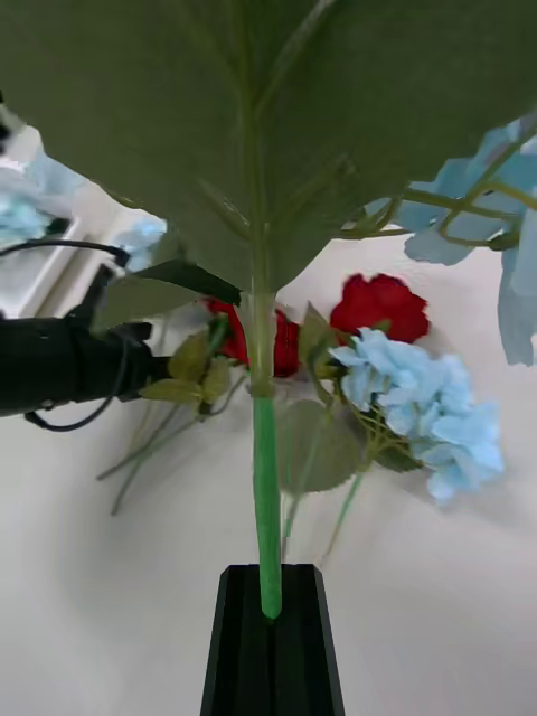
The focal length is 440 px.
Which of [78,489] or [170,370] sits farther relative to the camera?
[78,489]

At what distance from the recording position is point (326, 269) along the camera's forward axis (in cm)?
49.3

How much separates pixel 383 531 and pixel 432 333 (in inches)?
7.38

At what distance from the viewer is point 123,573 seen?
1.529 feet

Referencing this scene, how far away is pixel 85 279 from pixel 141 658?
50.3 cm

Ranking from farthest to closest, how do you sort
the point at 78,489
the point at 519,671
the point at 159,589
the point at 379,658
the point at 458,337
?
the point at 78,489 → the point at 159,589 → the point at 458,337 → the point at 379,658 → the point at 519,671

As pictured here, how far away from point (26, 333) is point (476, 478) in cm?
38.2

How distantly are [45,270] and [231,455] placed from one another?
0.420m

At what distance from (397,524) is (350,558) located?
0.168 feet

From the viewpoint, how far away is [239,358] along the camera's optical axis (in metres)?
0.445

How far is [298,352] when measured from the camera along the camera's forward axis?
39.2 centimetres

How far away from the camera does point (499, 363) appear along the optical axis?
1.266 feet

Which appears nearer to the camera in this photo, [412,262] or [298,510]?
[298,510]

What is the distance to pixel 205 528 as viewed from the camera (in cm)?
44.6

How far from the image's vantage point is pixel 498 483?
35.5cm

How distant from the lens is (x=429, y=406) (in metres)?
0.323

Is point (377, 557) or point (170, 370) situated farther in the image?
point (170, 370)

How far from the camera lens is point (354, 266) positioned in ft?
1.572

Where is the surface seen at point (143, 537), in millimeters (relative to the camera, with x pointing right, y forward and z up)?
(-128, 472, -192)

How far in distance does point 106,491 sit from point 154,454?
0.248 feet

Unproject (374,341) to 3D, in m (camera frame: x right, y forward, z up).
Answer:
(0.087, 0.343, 0.014)

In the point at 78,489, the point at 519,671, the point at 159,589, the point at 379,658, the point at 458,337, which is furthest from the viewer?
the point at 78,489

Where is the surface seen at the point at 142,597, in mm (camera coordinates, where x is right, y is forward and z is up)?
(-123, 448, -245)
